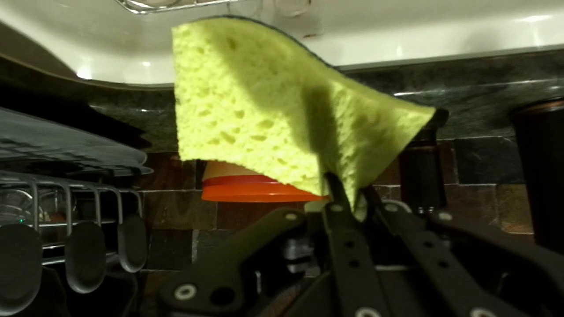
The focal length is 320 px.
The point at <20, 212> and the sponge @ <260, 105>: which is further from the camera?
point at <20, 212>

How far is the point at <20, 212> from the sponge @ <260, 105>? [centimeters] Leave out the unit.
25.6

Can you estimate how far the point at <359, 208> is from the point at <128, 112>? [centimeters] Leave out the unit.
20.6

